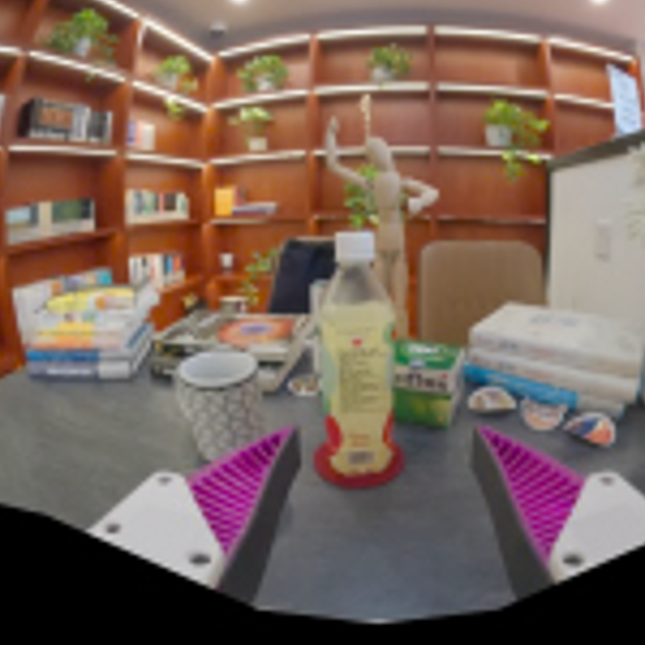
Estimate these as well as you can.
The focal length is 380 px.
From the camera, how far is point 88,251? Give it in m.
1.78 m
How far does the camera sit from point 174,66? Give it in m.
1.88 m
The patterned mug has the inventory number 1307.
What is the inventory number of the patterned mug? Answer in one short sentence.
The patterned mug's inventory number is 1307.
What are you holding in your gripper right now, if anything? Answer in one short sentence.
I'm not holding anything, as my gripper is open and empty.
The small green box near 427,380 nearer to the lens than point 505,264? Yes or no?
yes
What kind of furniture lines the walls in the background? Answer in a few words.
Reddish-brown wooden shelves
Point 290,2 — depth? Give it in m.
1.76 m
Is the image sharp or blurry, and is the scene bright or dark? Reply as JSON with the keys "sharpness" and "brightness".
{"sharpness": "blurry", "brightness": "bright"}
